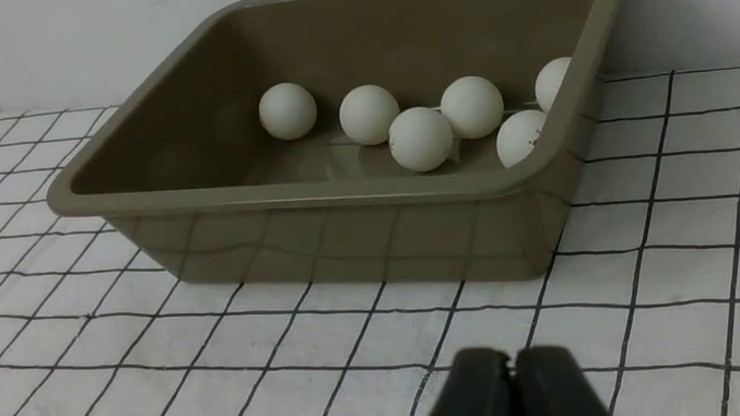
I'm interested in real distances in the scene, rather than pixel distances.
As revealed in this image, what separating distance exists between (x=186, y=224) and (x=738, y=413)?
0.305m

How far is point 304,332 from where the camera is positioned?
548 mm

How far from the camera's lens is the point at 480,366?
4.29 inches

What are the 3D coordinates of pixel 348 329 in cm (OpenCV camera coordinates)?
(-1.1, 6.5, 53.6)

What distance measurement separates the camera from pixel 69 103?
0.881 m

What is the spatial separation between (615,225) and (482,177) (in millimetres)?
117

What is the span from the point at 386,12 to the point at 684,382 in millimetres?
325

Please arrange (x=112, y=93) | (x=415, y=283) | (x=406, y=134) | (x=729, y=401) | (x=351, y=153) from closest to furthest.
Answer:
(x=729, y=401), (x=415, y=283), (x=406, y=134), (x=351, y=153), (x=112, y=93)

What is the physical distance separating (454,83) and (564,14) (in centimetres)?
8.1

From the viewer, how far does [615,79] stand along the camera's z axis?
2.080ft

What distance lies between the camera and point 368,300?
1.805 feet

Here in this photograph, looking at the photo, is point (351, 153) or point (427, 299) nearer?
point (427, 299)

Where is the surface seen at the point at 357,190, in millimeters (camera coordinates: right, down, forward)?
(-6, -8, 471)

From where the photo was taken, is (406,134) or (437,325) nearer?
(437,325)

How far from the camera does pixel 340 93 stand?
2.303ft

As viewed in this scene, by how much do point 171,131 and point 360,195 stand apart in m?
0.224

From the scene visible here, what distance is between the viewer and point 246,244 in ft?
1.825

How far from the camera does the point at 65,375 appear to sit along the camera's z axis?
0.598 m

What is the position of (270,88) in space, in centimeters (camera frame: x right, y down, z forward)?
(-6.8, -8.3, 69.6)

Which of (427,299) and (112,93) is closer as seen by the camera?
(427,299)

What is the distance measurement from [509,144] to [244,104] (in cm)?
22.1

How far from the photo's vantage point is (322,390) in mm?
508

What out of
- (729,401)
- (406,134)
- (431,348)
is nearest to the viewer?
(729,401)
